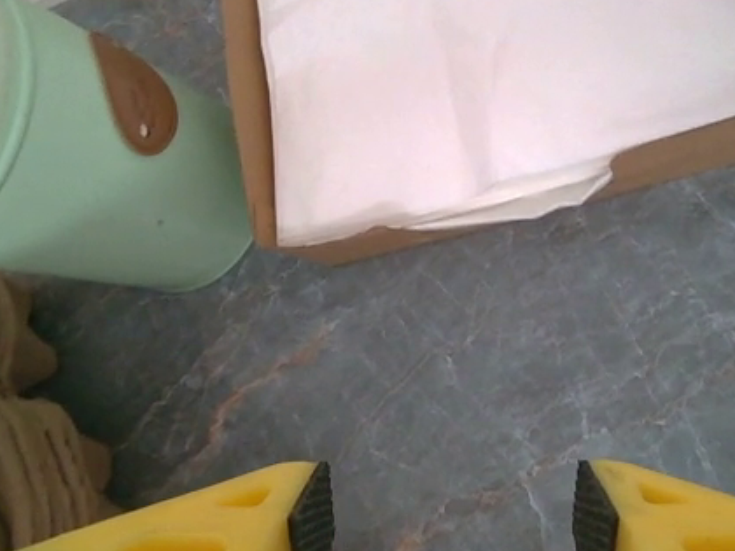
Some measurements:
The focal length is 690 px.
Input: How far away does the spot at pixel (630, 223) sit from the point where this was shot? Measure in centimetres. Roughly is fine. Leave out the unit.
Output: 27
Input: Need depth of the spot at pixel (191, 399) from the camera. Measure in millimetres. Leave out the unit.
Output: 363
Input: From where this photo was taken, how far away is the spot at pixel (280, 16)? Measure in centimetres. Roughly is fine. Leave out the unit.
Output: 31
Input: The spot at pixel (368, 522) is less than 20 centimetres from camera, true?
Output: no
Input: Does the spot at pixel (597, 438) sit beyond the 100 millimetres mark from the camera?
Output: yes
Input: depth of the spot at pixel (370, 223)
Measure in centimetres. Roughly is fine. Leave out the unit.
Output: 27
